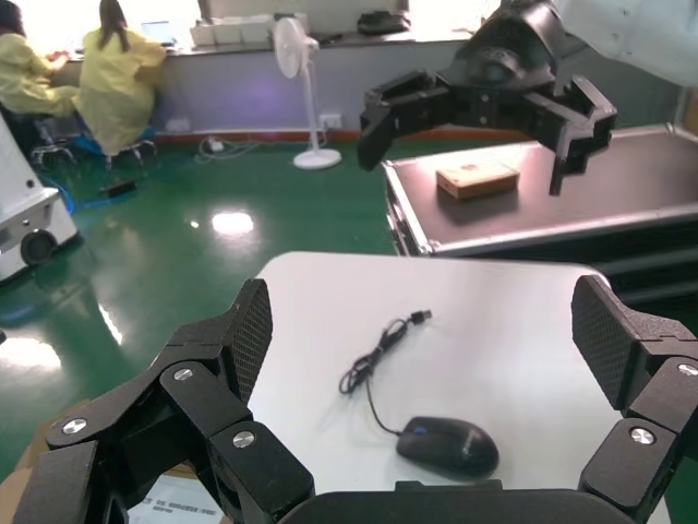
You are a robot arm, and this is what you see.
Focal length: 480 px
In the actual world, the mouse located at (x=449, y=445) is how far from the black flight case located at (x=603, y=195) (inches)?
46.2 in
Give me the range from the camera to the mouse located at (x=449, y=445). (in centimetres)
50.6 cm
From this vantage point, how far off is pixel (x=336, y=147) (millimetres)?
3847 mm
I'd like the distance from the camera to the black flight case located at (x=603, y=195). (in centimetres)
138.5 cm
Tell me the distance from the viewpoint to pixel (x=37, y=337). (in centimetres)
206.3 cm
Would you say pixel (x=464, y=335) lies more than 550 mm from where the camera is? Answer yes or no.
yes
